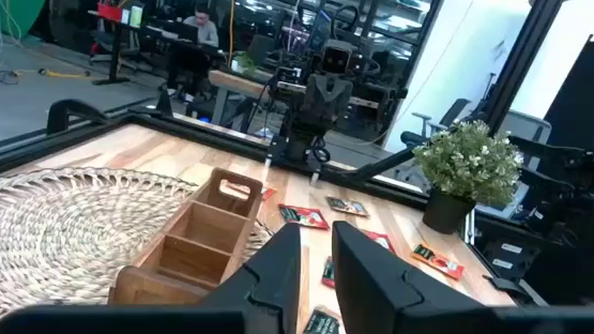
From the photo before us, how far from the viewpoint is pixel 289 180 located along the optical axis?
0.712 m

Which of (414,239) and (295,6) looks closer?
(414,239)

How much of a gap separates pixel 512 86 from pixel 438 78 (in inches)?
167.52

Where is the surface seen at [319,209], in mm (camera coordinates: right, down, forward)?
(39, 75, 615)

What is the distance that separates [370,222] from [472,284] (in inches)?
7.37

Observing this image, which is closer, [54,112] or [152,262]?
[152,262]

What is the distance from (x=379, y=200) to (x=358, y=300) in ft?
2.307

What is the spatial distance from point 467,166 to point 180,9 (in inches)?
167.46

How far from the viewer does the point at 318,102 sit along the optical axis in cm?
57.0

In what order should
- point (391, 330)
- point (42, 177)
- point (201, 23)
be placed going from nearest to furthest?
point (391, 330)
point (42, 177)
point (201, 23)

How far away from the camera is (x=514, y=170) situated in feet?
2.042

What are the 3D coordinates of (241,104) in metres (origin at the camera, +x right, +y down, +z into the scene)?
(-0.415, -0.464, 2.589)

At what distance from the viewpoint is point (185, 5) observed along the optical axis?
13.341ft

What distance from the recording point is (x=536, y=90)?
3.131 m

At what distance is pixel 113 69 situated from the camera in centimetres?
437.5

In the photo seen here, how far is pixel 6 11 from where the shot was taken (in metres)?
3.398

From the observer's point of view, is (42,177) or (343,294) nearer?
(343,294)

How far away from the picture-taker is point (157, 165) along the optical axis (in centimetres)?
58.0

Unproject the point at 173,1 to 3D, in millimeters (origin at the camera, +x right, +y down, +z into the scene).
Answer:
(-1431, -1920, 4032)

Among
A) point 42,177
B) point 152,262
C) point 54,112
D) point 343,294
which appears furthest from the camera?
point 54,112

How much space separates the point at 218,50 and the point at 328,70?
150.79 inches

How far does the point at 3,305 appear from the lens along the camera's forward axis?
0.250 metres

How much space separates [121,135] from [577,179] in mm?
983
